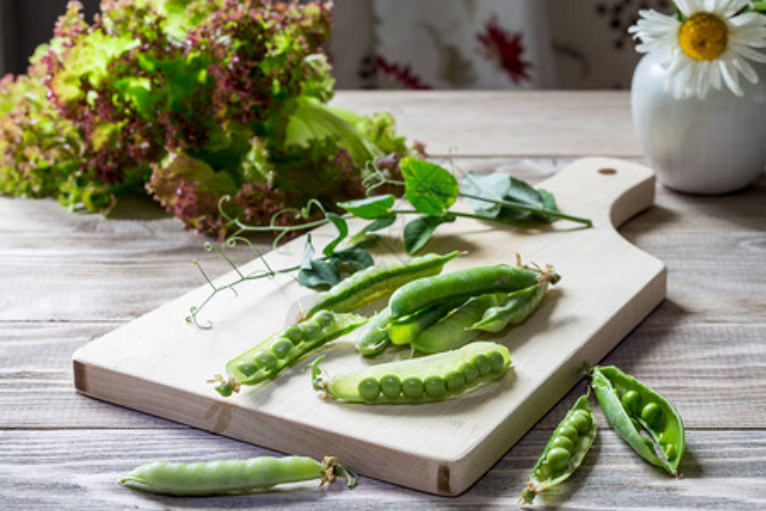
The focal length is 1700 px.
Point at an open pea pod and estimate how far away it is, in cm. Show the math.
Pixel: (417, 377)
Endpoints: (315, 389), (509, 363)
Span in pixels = √((509 − 315)² + (389 − 363)²) = 196 px
Real span ≈ 8.0 cm
Depth = focal length × real span / span in pixels = 1700 × 8.0 / 196 = 69.4 cm
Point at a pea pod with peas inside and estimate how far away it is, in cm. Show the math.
Pixel: (234, 476)
Endpoints: (121, 481), (351, 470)
Span in pixels = √((351 − 121)² + (481 − 470)²) = 230 px
Real span ≈ 8.9 cm
Depth = focal length × real span / span in pixels = 1700 × 8.9 / 230 = 65.8 cm
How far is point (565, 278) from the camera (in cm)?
81.0
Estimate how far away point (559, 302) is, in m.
0.782
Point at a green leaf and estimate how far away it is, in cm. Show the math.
Pixel: (428, 186)
Endpoints: (402, 160), (450, 205)
Span in pixels = √((450 − 402)² + (205 − 160)²) = 66 px
Real span ≈ 3.3 cm
Depth = focal length × real span / span in pixels = 1700 × 3.3 / 66 = 85.0 cm
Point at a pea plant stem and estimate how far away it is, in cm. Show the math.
Pixel: (528, 210)
Endpoints: (460, 195), (591, 222)
Span in pixels = √((591 − 460)² + (222 − 195)²) = 134 px
Real span ≈ 6.9 cm
Depth = focal length × real span / span in pixels = 1700 × 6.9 / 134 = 87.5 cm
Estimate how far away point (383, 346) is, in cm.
73.1
